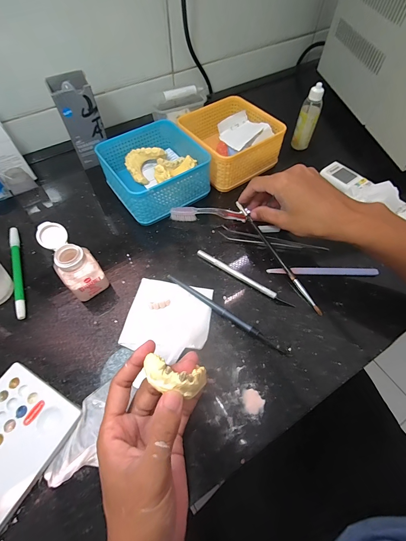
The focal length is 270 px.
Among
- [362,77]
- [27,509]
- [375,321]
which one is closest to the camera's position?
[27,509]

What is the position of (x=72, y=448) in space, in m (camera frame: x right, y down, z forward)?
(-0.120, 0.164, 0.246)

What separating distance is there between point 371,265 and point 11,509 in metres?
0.449

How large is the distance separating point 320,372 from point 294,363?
2.7 cm

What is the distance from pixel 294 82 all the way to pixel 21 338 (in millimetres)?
844

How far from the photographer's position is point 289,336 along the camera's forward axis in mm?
304

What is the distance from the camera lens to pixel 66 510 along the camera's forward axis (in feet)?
0.738

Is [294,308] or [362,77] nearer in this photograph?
[294,308]

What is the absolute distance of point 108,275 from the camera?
13.68 inches

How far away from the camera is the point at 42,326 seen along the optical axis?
31.2cm

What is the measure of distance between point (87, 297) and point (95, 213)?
0.144 m

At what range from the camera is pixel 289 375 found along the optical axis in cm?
28.3

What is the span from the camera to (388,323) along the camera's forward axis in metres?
0.309

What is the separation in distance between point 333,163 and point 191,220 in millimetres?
279

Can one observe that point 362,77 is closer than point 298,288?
No

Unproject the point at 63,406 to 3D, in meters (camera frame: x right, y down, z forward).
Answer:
(-0.134, 0.131, 0.257)

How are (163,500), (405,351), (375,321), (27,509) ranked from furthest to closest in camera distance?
(405,351) → (375,321) → (27,509) → (163,500)

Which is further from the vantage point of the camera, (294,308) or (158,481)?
(294,308)

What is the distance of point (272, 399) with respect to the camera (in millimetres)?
270

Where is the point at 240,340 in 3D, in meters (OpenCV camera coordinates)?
(0.043, 0.080, 0.302)

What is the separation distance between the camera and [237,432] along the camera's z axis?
10.06 inches

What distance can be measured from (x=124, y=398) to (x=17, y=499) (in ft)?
0.408

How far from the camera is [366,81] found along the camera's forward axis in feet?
1.571
